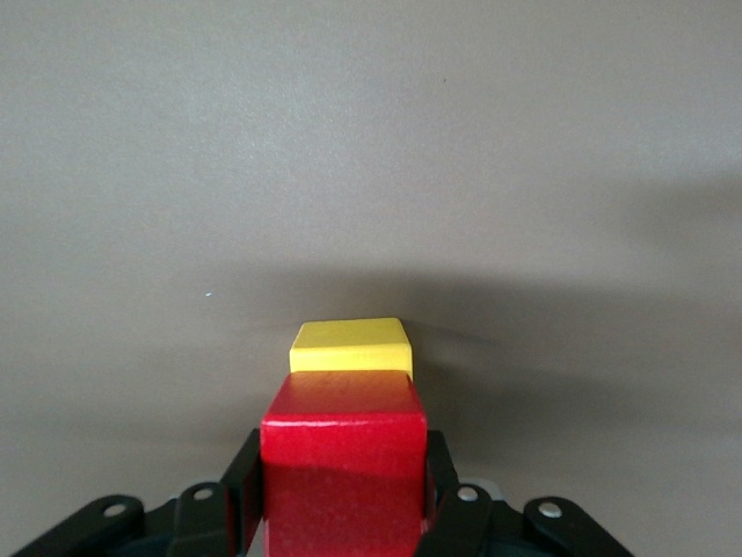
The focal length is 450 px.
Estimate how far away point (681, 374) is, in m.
0.243
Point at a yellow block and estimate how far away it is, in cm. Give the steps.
Position in the image: (350, 346)
Opposite edges: (293, 343), (411, 347)
Span in the image = √((411 − 293)² + (347 − 343)²) = 118 px
Actual span ≈ 5.0 cm
Distance = focal length × actual span / span in the image = 450 × 5.0 / 118 = 19.1 cm
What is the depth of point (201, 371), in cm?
23.0
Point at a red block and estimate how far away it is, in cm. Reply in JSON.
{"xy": [344, 458], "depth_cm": 14.0}
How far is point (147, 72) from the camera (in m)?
0.207
